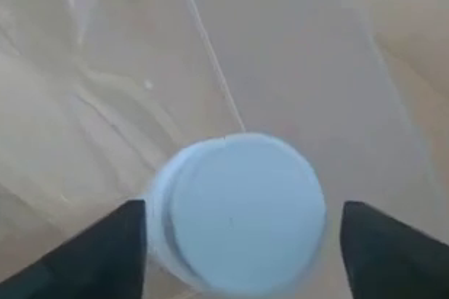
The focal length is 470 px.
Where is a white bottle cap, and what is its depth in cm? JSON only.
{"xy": [236, 199], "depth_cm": 10.1}
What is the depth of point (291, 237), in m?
0.10
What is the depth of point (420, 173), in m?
0.19
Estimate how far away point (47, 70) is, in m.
0.17
